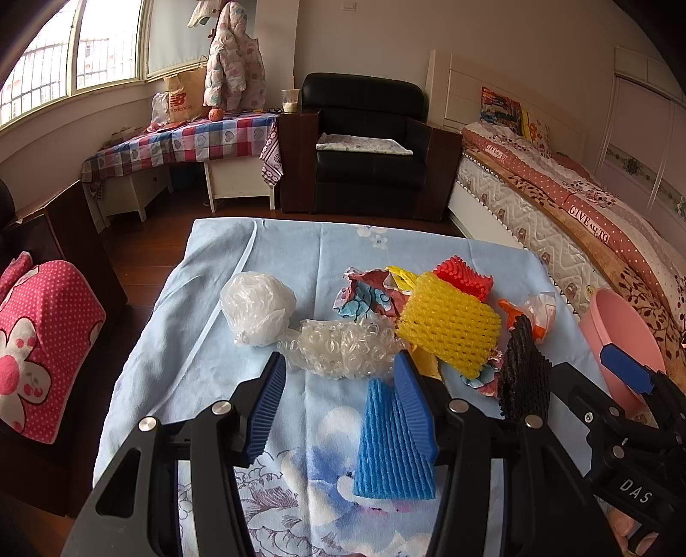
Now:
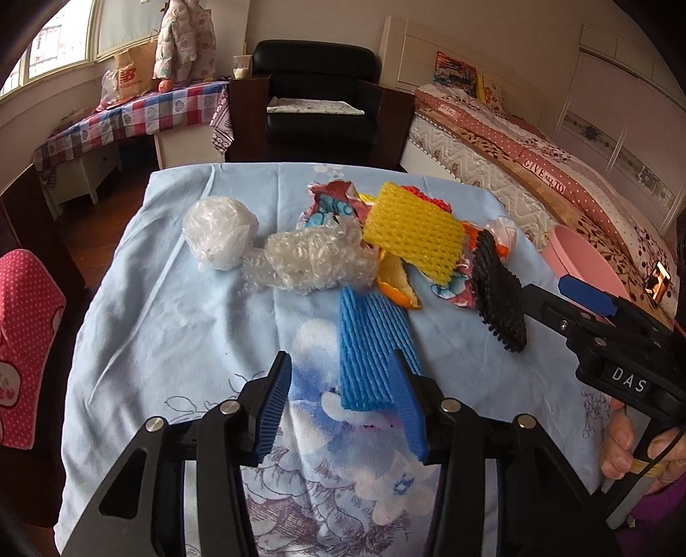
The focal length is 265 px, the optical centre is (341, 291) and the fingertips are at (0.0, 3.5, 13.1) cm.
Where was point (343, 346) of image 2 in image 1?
[363, 440]
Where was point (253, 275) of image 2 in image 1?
[287, 358]
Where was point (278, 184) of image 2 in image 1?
[320, 248]
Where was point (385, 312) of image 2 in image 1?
[409, 407]
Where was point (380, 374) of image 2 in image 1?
[394, 467]
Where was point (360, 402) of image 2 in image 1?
[372, 491]
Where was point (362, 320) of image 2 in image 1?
[386, 415]
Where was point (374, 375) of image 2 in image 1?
[389, 467]
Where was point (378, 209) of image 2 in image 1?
[414, 304]
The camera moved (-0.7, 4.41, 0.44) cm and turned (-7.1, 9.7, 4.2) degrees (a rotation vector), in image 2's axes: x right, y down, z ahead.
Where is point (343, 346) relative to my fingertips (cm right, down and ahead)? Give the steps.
In image 1: (363, 440)
Lens distortion: too large to triangulate
Depth by eye ≈ 15.9 cm
Right of the camera = (x - centre x) × depth / focal length = (343 - 341) × 15.9 / 265 = 0.1 cm
Down from the camera = (y - centre y) × depth / focal length = (346 - 291) × 15.9 / 265 = 3.3 cm
Offset = (right, down, depth) - fingertips = (0.1, 3.3, 15.9) - (0.0, 3.5, 13.1) = (0.1, -0.2, 2.8) cm
Between the fingers? no
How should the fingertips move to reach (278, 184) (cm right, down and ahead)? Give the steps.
In image 1: (320, 248)
Lens distortion: too large to triangulate
Depth by eye ≈ 29.7 cm
Right of the camera ≈ -7.6 cm
Down from the camera ≈ -13.0 cm
Offset = (right, down, depth) - fingertips = (-7.6, -13.0, 29.7) - (0.0, 3.5, 13.1) = (-7.6, -16.5, 16.6) cm
Between the fingers? no
